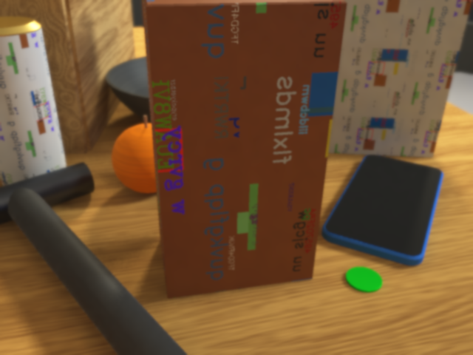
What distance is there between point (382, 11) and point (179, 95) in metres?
0.253

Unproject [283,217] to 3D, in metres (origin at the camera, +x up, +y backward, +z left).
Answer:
(-0.024, -0.272, -0.027)

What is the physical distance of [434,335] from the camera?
0.263 metres

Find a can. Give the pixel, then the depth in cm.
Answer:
(26,103), 35.1 cm

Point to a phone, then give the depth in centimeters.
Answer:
(386, 209), 36.1 centimeters

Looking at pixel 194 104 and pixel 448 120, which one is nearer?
pixel 194 104

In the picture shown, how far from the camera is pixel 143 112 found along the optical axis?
0.468 meters

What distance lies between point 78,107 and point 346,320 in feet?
0.996

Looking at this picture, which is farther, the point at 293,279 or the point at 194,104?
the point at 293,279

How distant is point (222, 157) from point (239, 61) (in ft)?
0.166

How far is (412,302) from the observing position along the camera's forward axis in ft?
0.937

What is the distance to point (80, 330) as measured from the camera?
262 millimetres

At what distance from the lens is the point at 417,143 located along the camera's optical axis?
0.454m

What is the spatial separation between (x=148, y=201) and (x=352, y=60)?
8.63 inches

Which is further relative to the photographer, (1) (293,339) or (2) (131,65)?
(2) (131,65)

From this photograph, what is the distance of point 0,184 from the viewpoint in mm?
401

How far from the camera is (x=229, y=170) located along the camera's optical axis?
249 mm

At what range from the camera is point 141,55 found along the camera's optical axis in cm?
78.2

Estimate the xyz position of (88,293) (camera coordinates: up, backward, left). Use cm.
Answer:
(-6.4, -25.6, 8.1)
